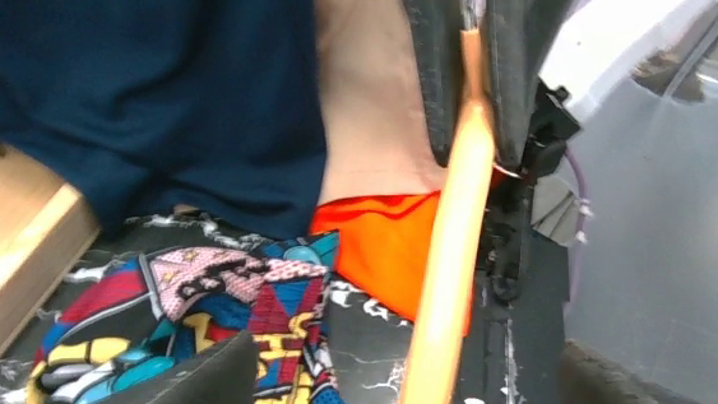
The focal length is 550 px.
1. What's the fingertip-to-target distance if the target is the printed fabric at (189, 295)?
Approximately 24.5 centimeters.
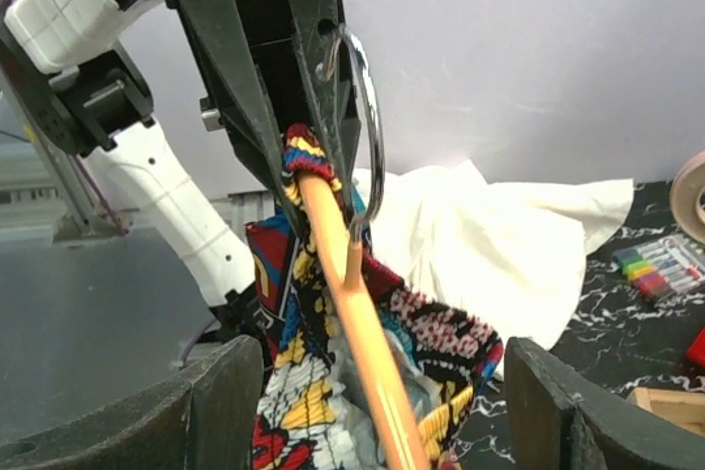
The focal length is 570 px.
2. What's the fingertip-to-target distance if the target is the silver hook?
Approximately 16.7 centimeters.
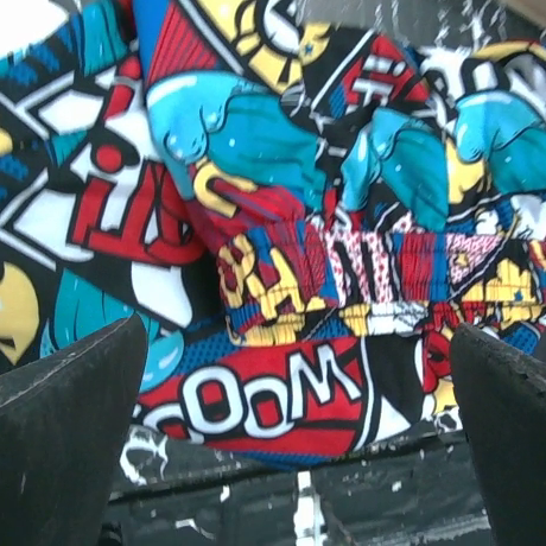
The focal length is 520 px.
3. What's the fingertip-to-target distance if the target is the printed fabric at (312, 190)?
Approximately 11.9 centimeters.
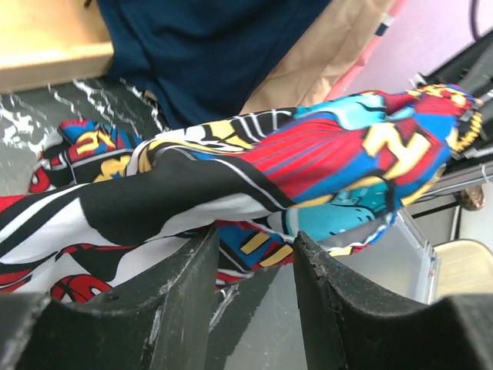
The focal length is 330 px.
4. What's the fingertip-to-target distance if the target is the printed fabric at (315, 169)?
Approximately 4.8 centimeters.
